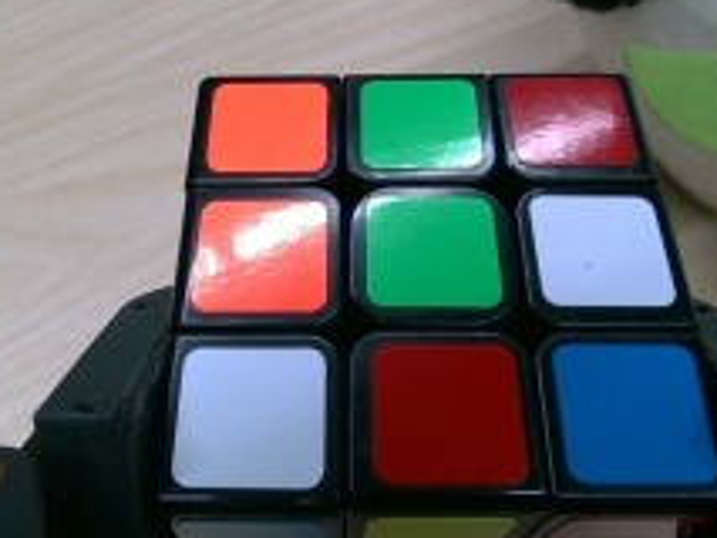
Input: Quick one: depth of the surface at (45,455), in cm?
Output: 6.5 cm
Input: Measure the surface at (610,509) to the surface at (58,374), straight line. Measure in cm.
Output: 12.6 cm
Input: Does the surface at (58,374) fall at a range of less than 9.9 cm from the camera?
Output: no
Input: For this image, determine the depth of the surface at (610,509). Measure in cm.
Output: 6.5 cm
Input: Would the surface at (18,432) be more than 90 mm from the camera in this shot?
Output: yes
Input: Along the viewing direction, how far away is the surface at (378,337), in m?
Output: 0.072 m
